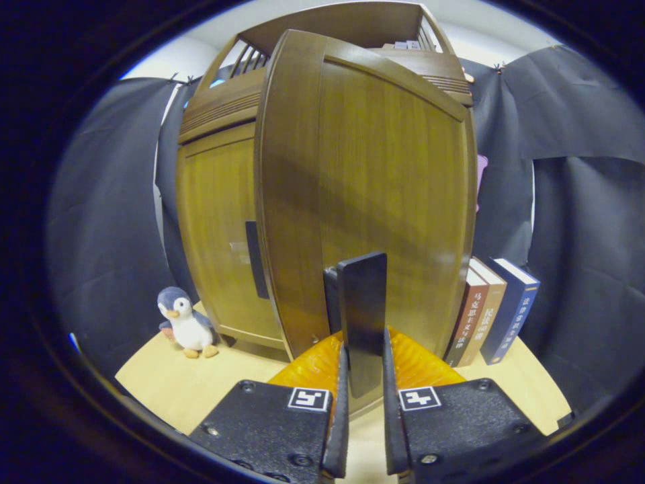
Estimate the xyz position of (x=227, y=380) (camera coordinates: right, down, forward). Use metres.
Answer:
(-0.270, 0.388, 0.399)

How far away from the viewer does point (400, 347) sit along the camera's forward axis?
103 millimetres

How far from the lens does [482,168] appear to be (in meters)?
0.664

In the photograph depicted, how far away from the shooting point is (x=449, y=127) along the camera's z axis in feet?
0.634

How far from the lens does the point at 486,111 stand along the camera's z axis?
58.3cm

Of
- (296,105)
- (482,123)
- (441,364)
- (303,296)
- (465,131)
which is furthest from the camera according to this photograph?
(482,123)

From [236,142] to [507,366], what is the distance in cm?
81.7

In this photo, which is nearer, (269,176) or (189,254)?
(269,176)

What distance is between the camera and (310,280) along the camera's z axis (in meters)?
0.146

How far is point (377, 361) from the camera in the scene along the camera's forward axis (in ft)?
0.396

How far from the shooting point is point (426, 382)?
0.064 metres

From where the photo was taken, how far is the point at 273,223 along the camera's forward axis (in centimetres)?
12.6

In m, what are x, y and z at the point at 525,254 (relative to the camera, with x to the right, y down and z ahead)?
(0.981, 0.063, 0.688)

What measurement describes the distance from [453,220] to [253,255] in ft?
0.975

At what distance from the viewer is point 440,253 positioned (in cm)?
23.3

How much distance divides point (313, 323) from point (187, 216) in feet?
1.278

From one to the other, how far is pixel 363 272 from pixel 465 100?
1.068 ft

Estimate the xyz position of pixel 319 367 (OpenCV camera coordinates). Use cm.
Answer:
(-0.5, 7.1, 9.0)

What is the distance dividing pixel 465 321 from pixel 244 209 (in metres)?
0.475

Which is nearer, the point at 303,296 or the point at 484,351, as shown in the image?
the point at 303,296

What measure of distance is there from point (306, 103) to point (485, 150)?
37.39 inches

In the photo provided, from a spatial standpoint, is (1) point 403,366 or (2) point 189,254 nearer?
(1) point 403,366

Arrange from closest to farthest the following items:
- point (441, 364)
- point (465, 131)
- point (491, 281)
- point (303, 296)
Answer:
point (441, 364) < point (303, 296) < point (465, 131) < point (491, 281)
